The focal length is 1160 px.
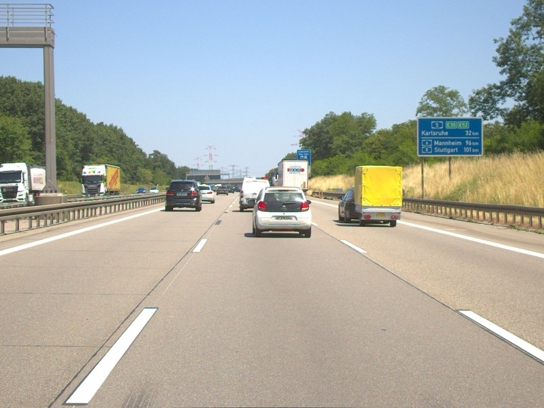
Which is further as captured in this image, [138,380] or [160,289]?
[160,289]

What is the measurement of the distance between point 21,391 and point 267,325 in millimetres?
4326

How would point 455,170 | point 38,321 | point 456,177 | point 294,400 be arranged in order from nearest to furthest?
point 294,400
point 38,321
point 456,177
point 455,170

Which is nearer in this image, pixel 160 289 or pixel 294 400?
pixel 294 400

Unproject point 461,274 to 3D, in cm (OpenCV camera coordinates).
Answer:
(310, 115, 1904)

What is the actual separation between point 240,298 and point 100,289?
215cm

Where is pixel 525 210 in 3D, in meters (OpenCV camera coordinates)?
(9.63, 0.24, 44.34)

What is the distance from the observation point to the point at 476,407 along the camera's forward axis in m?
7.86

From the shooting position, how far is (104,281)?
1738cm

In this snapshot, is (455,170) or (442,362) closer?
(442,362)

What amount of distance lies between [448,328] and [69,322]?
3.95 meters

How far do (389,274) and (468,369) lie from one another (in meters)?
9.81

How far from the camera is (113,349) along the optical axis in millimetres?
10287

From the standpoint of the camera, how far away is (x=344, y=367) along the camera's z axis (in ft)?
30.7

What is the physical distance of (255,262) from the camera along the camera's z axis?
21.4 meters

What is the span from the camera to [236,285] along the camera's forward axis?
16891mm

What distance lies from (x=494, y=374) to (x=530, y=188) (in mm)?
44637

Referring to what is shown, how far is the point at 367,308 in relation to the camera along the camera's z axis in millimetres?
13881

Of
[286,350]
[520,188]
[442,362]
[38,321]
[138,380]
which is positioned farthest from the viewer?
[520,188]

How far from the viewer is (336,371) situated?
9.30m

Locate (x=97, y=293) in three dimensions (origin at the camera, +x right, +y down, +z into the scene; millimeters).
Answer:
(-2300, 1175, 15315)

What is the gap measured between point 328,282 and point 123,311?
509 centimetres

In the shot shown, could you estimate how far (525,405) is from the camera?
26.0 feet
